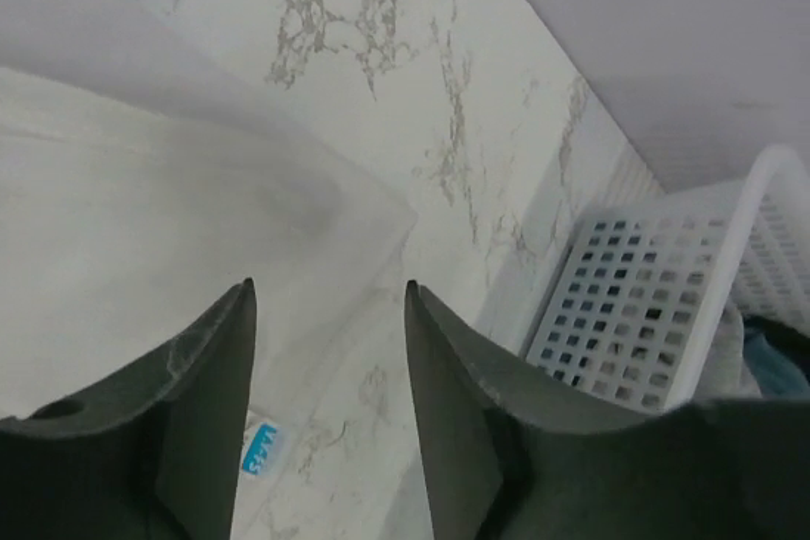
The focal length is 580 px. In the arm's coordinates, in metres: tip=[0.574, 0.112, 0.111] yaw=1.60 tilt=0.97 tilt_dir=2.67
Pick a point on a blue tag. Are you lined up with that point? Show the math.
Blue tag: pixel (257, 455)
Going straight down, the gripper lands at: (192, 259)
Error right in the image: about 0.027 m
Error up in the image: about -0.088 m
Image right, in the arm's axes = (cos(yaw), sin(yaw)) = (cos(1.60), sin(1.60)) = (-0.029, 1.000)
Image up, in the arm's axes = (-sin(yaw), cos(yaw)) = (-1.000, -0.029)
Move = error right * image right + error up * image up = 0.027 * (-0.029, 1.000) + (-0.088) * (-1.000, -0.029) = (0.087, 0.030) m
Goal = tip + move = (0.574, 0.112) + (0.087, 0.030) = (0.661, 0.142) m
Length of the move = sqrt(0.087^2 + 0.030^2) = 0.092 m
Lined up (within 0.02 m)? 0.092 >= 0.02, so no
